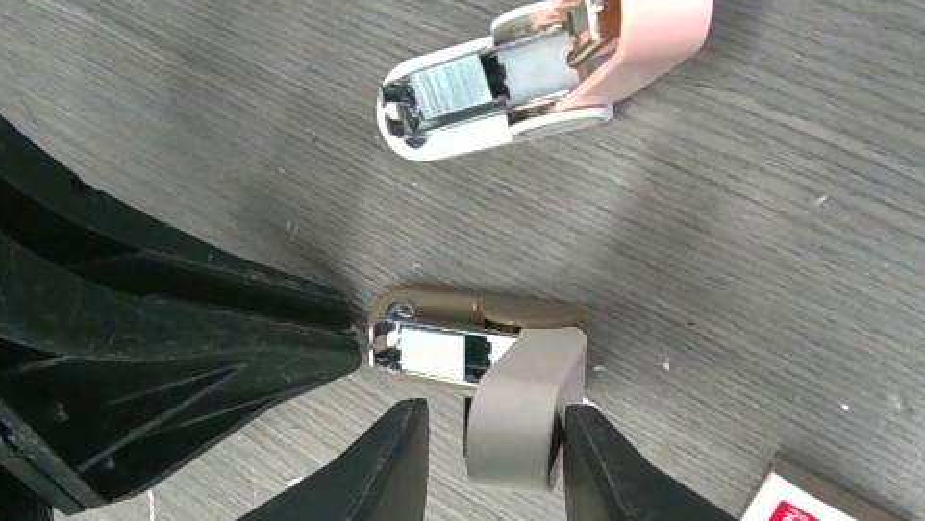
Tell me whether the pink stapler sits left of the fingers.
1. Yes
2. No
2. No
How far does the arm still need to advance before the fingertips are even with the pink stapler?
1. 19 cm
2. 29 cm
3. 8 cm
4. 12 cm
3. 8 cm
